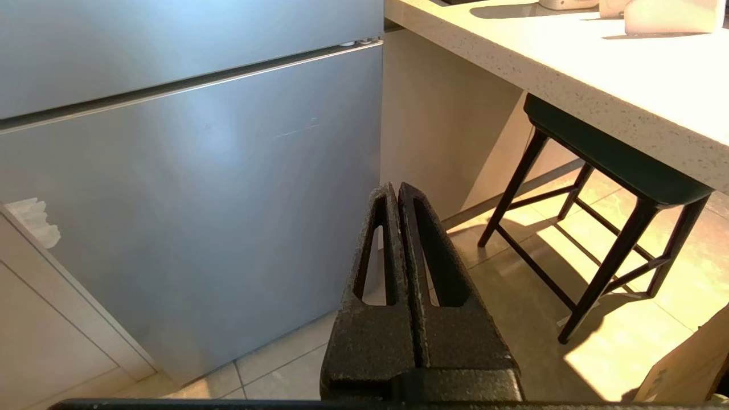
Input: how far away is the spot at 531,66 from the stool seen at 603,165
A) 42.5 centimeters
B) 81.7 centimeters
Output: A
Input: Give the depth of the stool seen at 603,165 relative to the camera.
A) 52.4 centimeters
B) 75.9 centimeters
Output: B
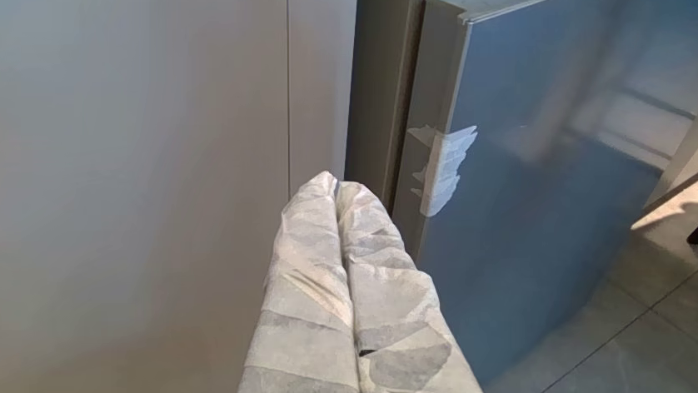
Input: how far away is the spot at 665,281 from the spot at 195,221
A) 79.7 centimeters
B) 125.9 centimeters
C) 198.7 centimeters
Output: B
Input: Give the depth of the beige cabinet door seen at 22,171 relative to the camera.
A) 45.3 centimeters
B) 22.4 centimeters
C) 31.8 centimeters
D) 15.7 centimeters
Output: C
